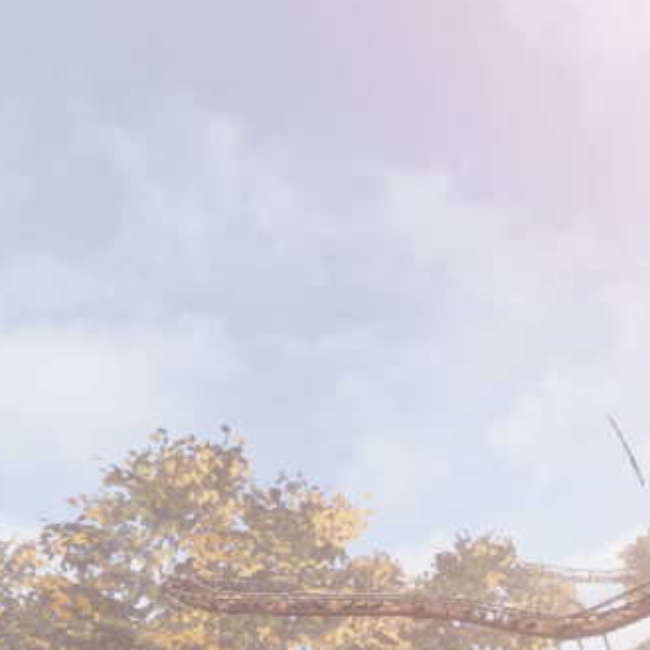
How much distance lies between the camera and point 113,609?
2263 inches

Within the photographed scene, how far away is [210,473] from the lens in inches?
2904

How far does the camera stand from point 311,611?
36715mm

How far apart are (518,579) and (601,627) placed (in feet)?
164

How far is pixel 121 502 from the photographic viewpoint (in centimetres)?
7032

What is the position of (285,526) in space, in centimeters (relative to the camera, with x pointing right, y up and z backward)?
(-383, -2204, -6733)

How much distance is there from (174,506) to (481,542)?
3248 cm

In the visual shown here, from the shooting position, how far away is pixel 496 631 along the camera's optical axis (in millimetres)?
53525

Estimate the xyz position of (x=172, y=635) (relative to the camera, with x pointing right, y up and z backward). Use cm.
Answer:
(-1340, -2868, -5812)

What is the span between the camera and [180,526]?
2782 inches

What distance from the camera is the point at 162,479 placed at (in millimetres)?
70489

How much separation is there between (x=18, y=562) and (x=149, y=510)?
28.9 metres

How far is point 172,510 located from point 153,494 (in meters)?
3.26

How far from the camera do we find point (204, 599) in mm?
40440

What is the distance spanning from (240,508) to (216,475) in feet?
26.3

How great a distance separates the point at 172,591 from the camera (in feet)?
140

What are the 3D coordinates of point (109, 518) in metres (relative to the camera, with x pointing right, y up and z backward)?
(-21.43, -20.68, -68.59)

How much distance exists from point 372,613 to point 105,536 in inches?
1627
